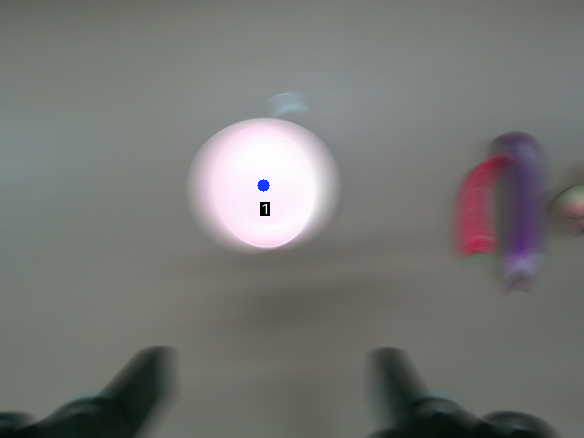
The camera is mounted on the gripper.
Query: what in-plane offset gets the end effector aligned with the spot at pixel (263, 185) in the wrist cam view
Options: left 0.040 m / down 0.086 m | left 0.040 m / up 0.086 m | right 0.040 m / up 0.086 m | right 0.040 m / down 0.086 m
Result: left 0.040 m / up 0.086 m
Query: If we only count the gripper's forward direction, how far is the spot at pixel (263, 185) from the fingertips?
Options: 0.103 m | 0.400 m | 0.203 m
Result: 0.400 m
